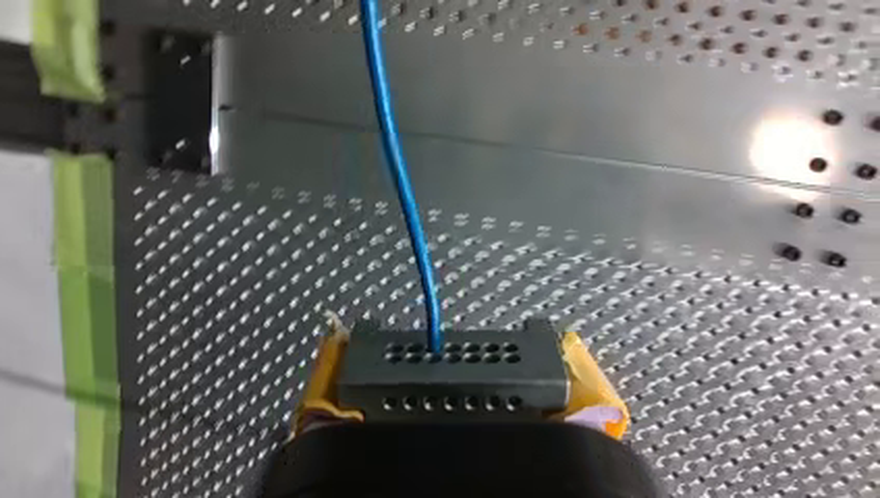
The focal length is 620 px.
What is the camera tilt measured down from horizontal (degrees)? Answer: 73°
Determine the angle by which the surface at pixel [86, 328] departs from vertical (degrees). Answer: 89°
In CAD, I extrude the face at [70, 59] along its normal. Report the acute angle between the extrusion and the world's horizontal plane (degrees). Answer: 84°
